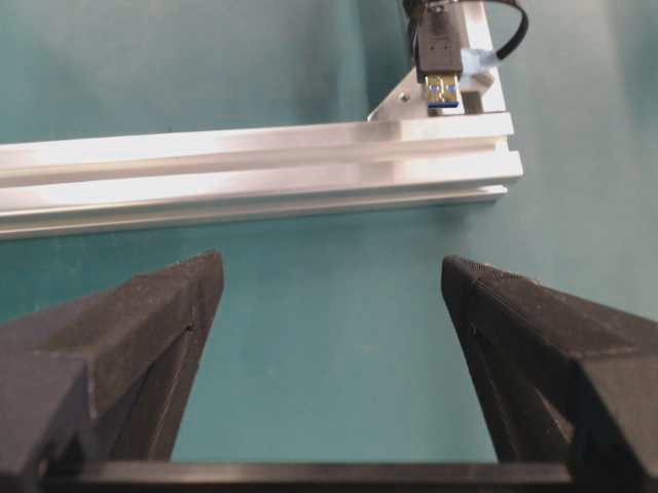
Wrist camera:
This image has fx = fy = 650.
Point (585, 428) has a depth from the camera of 9 cm.
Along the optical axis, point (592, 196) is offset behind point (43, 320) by 19 cm.
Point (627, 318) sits 11 cm from the camera.
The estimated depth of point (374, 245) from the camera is 29 cm.
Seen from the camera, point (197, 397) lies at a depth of 26 cm.
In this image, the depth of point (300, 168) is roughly 26 cm.
